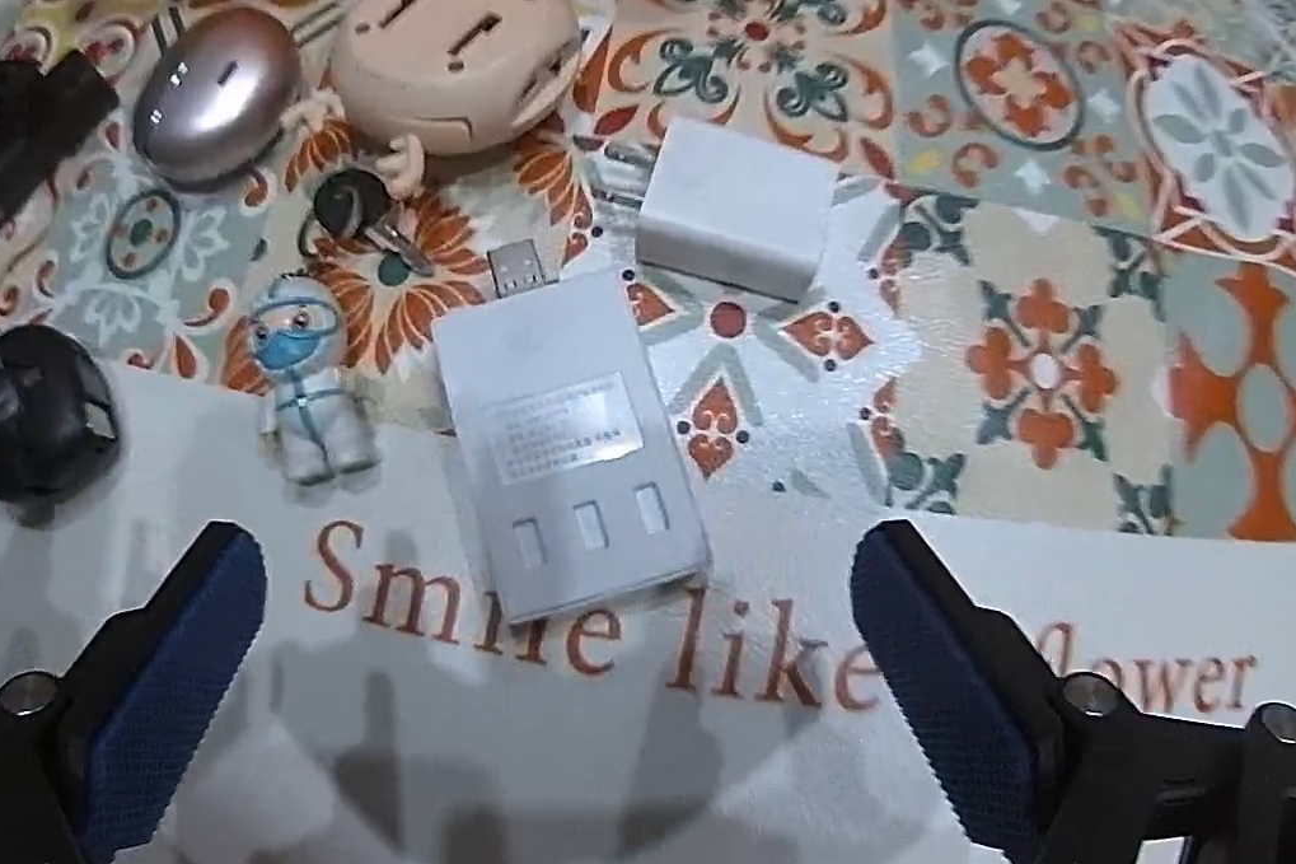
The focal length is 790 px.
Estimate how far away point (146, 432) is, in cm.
20.5
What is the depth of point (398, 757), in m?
0.17
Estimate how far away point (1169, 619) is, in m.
0.16
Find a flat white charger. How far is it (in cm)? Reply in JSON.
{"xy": [574, 440], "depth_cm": 17.6}
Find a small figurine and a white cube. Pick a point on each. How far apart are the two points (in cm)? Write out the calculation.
Small figurine: at (316, 382), depth ≈ 18.6 cm
White cube: at (735, 202), depth ≈ 18.8 cm
Offset across the image ≈ 11.2 cm
Depth offset = 18.8 - 18.6 = 0.2 cm
Straight-line distance = sqrt(offset across the image^2 + depth offset^2) = sqrt(11.2^2 + 0.2^2) = 11.2 cm
